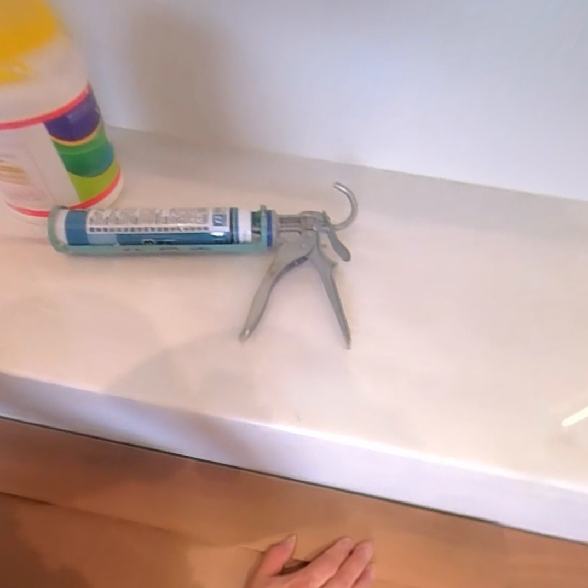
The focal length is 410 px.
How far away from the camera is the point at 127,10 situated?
396 millimetres

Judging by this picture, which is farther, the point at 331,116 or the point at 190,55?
the point at 331,116

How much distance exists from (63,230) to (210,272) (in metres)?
0.17

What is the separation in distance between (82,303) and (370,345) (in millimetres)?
317

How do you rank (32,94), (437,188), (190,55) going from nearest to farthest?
(32,94), (190,55), (437,188)

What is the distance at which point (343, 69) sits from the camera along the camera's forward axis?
1.288 ft

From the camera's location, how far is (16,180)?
439 mm

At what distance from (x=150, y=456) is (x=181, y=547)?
11.4 cm

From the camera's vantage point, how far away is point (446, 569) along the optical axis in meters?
0.48

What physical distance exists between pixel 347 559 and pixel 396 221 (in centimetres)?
41.5

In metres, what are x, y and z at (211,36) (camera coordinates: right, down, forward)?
(-0.077, -0.239, 0.378)

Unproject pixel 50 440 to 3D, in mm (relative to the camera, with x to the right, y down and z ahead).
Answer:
(-322, 194, 537)

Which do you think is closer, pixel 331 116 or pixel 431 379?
pixel 431 379

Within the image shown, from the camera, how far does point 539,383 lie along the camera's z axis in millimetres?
434

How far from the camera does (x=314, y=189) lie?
21.70 inches

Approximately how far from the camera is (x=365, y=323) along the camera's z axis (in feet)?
1.48

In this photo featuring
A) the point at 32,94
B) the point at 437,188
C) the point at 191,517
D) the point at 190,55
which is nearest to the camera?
the point at 32,94

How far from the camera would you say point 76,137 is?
0.44 metres

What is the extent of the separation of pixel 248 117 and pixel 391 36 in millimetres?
276

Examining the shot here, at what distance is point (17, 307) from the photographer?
0.44 meters

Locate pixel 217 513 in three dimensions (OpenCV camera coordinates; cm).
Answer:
(-9.5, 27.2, 50.4)

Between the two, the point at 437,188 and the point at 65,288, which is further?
the point at 437,188

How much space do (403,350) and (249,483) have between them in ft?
0.86
